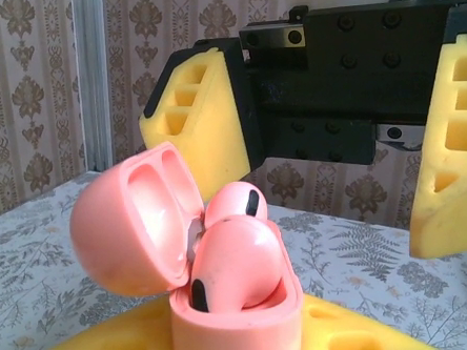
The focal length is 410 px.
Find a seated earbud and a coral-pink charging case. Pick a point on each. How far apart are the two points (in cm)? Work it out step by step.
Seated earbud: at (238, 267), depth: about 6.2 cm
Coral-pink charging case: at (133, 217), depth: about 5.6 cm
Difference in the image plane: about 1.7 cm
Depth difference = 6.2 - 5.6 = 0.6 cm
Total distance = sqrt(difference in the image plane^2 + depth difference^2) = sqrt(1.7^2 + 0.6^2) = 1.8 cm
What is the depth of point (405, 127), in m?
0.171
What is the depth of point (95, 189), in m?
0.060
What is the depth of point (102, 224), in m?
0.057
